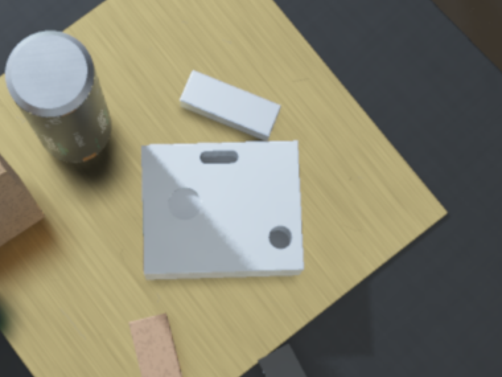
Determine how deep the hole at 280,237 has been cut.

22 millimeters

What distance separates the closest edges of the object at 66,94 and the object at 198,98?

50 millimeters

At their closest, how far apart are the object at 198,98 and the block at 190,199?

9 millimeters

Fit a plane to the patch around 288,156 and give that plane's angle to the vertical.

90 deg

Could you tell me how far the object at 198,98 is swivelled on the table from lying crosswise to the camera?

22 deg

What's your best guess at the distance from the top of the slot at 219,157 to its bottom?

19 millimeters

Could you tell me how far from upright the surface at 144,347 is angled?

90 deg

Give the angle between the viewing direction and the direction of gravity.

11 deg

